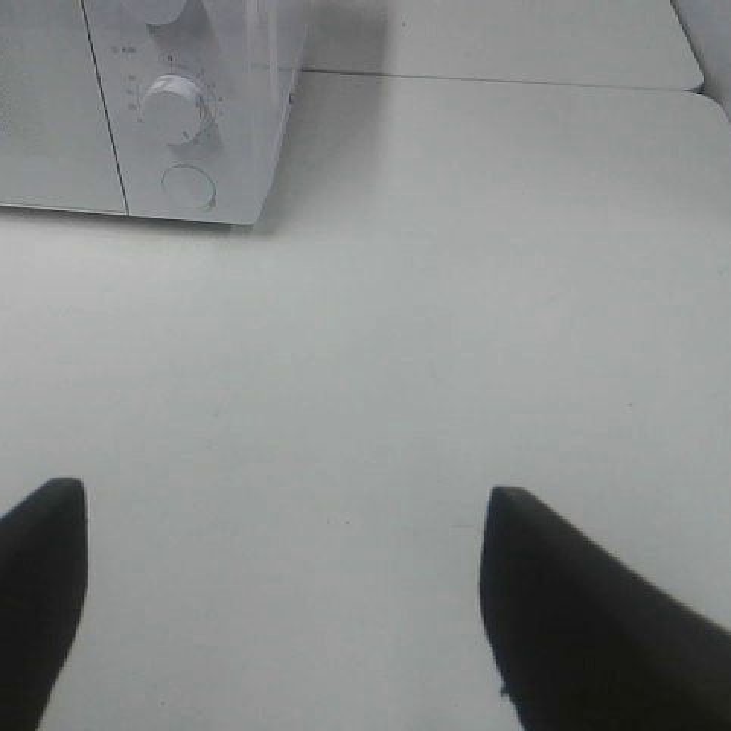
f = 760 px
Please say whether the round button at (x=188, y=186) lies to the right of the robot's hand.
No.

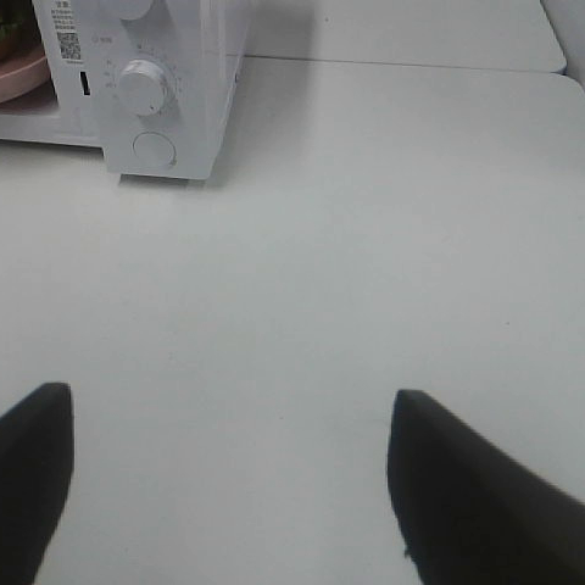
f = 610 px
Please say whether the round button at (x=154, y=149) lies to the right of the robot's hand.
No.

